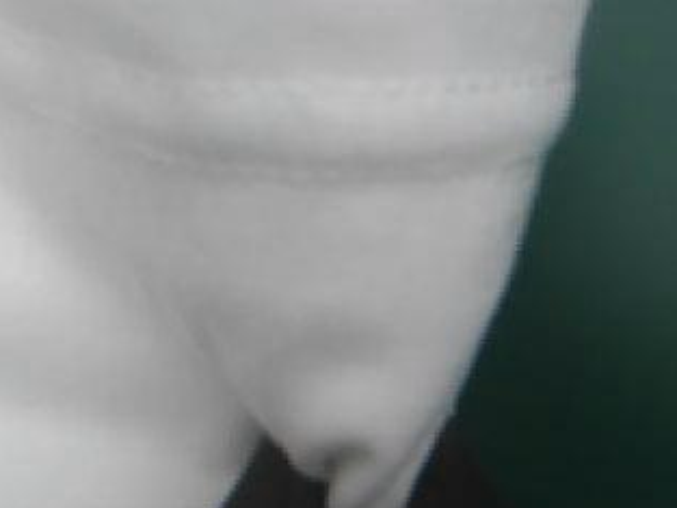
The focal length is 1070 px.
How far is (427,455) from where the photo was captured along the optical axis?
104mm

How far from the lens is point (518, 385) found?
143 mm

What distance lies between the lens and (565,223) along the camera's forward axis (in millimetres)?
139

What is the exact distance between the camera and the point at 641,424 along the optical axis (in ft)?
0.462

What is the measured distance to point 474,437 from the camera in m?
0.144

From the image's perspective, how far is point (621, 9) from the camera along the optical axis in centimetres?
13.4

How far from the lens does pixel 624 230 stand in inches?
5.41

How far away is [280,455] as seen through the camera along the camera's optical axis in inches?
4.11

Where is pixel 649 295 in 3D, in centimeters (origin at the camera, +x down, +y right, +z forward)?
(0.5, 4.0, 13.8)

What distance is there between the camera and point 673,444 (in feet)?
0.460
